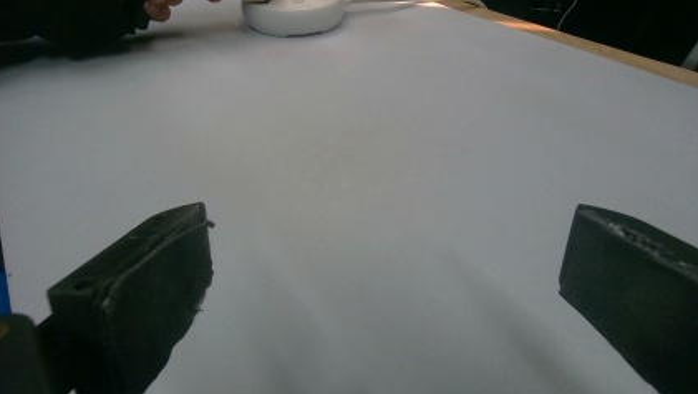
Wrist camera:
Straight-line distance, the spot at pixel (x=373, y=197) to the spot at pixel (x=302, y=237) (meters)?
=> Straight line: 0.050 meters.
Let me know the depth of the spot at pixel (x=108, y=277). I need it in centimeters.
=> Estimated at 5.8 centimeters.
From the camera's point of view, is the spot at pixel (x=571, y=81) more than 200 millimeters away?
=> Yes
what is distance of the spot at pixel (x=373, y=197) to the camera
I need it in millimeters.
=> Close to 215 millimeters.
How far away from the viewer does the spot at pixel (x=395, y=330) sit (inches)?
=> I'd say 6.1 inches.
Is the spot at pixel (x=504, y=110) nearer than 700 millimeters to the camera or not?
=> Yes
